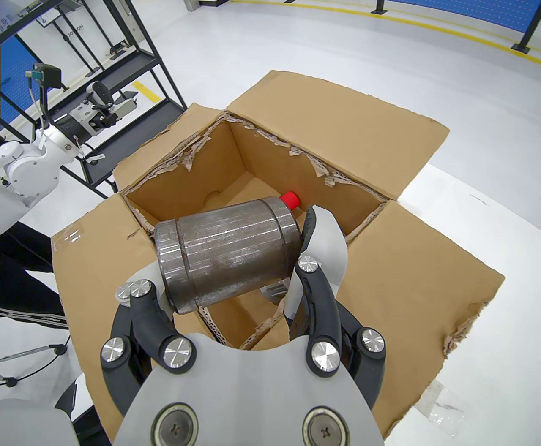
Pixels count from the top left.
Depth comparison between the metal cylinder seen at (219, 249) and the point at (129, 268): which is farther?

point at (129, 268)

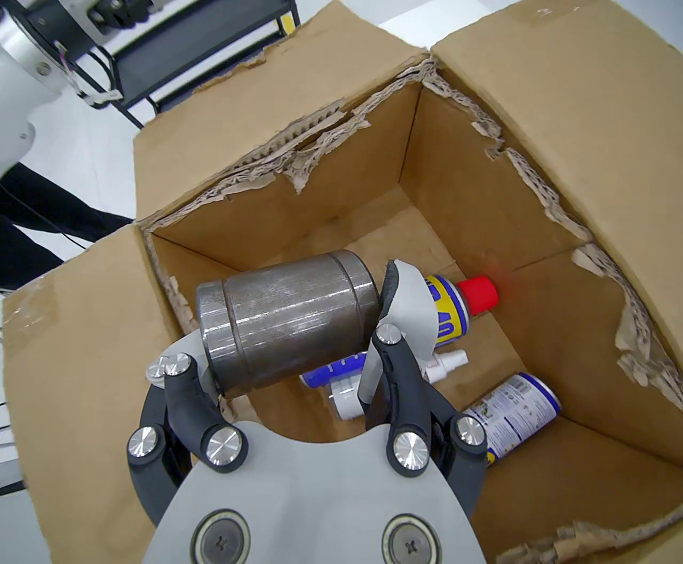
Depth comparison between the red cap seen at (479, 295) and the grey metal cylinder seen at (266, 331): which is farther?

red cap

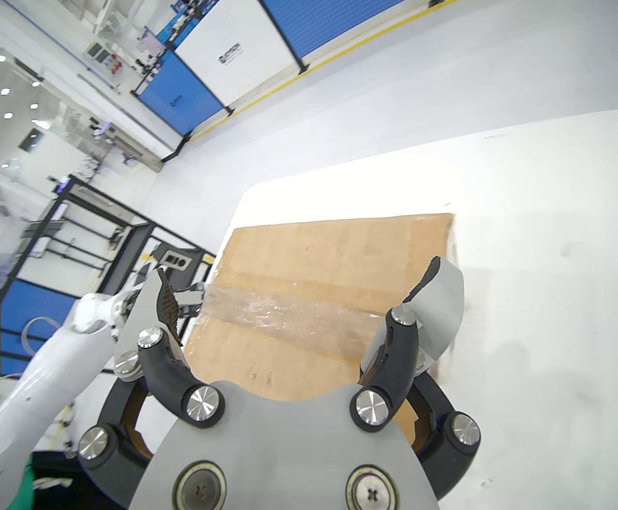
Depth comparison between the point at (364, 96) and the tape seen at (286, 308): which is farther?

point at (364, 96)

